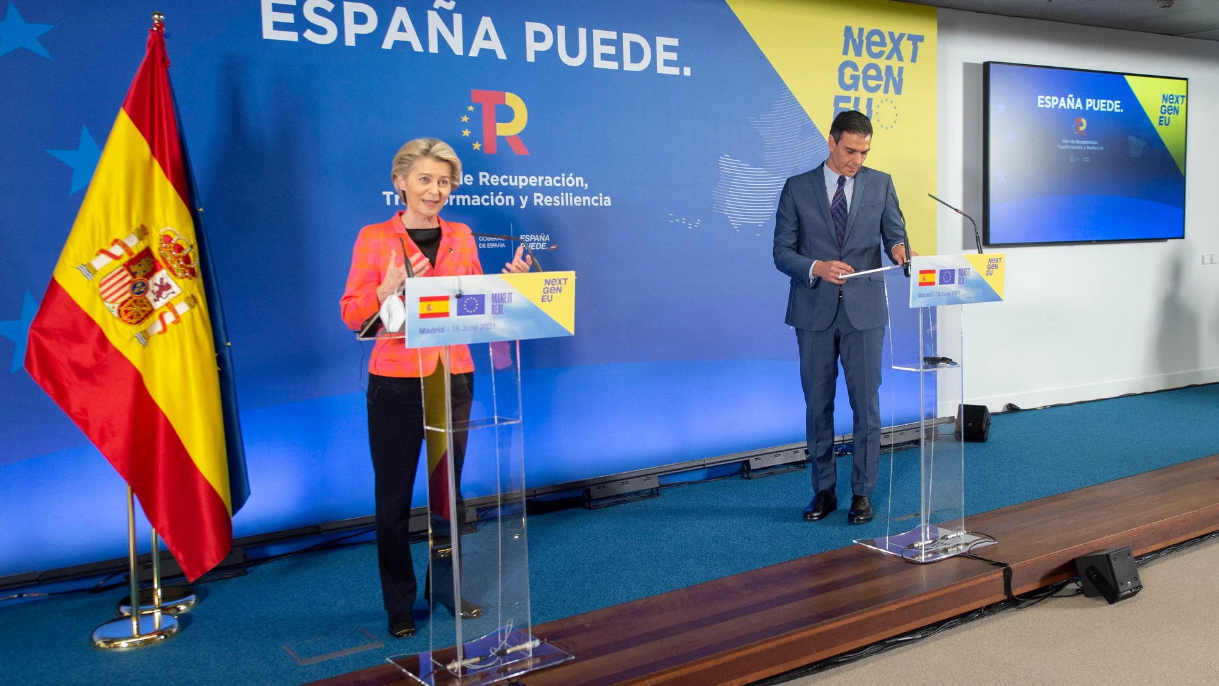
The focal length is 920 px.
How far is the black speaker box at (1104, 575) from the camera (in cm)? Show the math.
Edges: (1081, 585), (1137, 569)
True size ≈ 20.6 cm
Apparent size = sqrt((1137 - 1081)^2 + (585 - 569)^2) = 58 px
Depth = focal length * true size / apparent size = 920 * 20.6 / 58 = 326.8 cm
